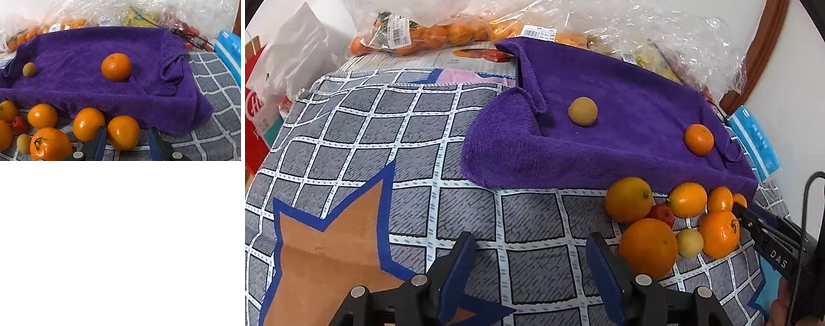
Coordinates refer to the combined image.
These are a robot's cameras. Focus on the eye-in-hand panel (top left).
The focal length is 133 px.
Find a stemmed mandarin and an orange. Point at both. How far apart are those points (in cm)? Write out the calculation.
Stemmed mandarin: pixel (50, 145), depth ≈ 9.2 cm
Orange: pixel (123, 132), depth ≈ 11.0 cm
Difference across the image ≈ 6.2 cm
Depth difference = 11.0 - 9.2 = 1.8 cm
Total distance = √(difference across the image² + depth difference²) = √(6.2² + 1.8²) = 6.5 cm
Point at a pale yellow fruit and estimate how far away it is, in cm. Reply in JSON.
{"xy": [24, 144], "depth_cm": 10.5}
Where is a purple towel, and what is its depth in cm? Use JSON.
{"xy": [82, 88], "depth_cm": 17.8}
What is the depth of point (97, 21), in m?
0.29
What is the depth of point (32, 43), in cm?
24.6
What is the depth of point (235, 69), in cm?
18.8
